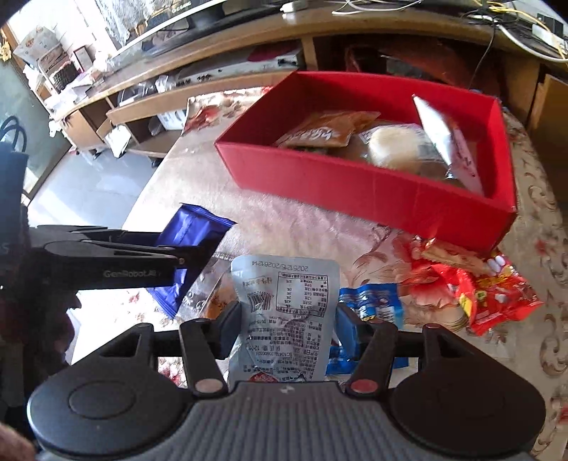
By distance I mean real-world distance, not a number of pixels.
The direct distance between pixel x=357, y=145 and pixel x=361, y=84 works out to 0.112 meters.
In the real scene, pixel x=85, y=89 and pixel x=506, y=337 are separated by 1.386 meters, point to point.
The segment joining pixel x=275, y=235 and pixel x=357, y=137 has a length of 0.140 meters.
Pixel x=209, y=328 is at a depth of 0.097 meters.
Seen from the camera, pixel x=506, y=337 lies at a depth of 0.152 meters.
